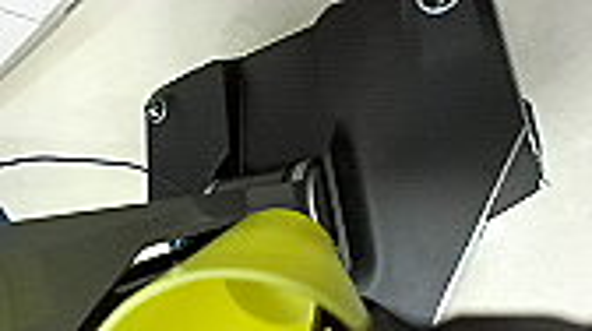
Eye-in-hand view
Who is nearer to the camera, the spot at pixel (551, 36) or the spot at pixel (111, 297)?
the spot at pixel (111, 297)
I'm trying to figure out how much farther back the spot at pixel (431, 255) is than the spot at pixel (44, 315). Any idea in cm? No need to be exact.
22 cm
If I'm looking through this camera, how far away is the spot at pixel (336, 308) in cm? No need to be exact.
9 cm
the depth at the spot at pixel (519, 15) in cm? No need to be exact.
60 cm
